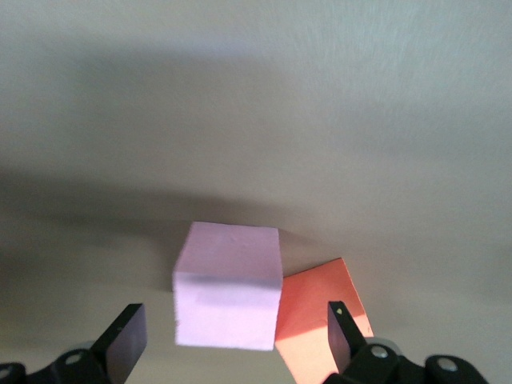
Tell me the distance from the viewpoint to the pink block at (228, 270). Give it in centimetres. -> Looks like 18.1 cm.
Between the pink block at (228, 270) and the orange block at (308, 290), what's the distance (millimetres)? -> Around 73 mm.
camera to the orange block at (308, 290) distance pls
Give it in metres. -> That's 0.223 m.
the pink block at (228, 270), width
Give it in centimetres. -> About 6.1 cm, judging by the image.
